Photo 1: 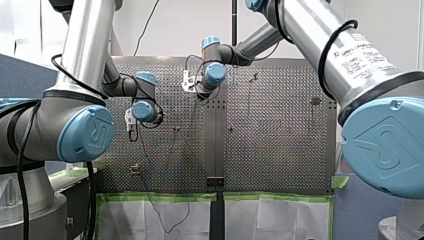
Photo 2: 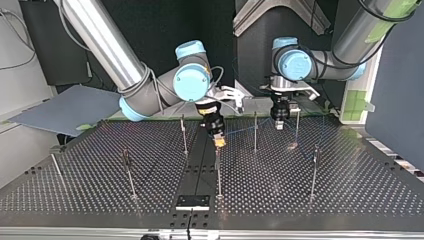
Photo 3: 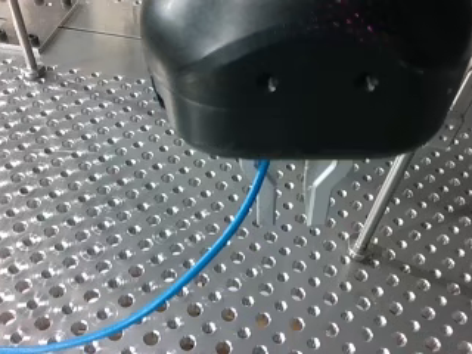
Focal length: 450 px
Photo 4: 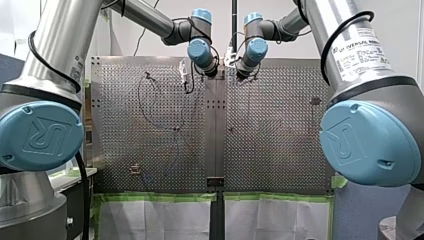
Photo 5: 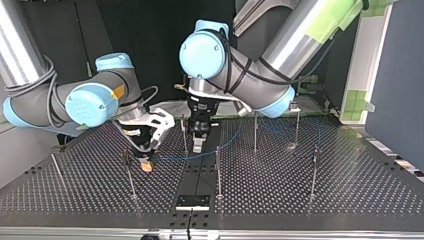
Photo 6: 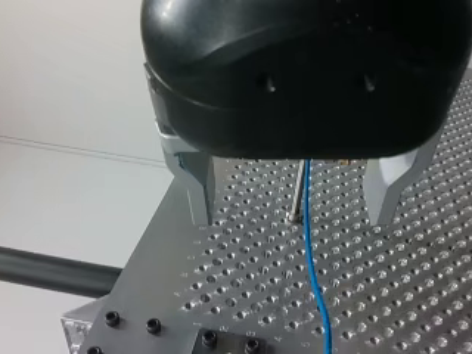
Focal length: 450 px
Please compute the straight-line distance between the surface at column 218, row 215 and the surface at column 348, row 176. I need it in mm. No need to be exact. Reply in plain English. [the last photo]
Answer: About 166 mm, straight-line.
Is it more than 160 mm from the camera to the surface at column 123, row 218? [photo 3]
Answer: yes
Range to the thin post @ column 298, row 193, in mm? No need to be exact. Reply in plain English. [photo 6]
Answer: About 420 mm from the camera.
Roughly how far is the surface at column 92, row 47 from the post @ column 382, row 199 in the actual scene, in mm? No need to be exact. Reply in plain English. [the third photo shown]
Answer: Around 318 mm, point to point.
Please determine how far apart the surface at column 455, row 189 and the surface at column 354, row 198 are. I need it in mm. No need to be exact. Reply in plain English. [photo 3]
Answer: I'd say 84 mm.
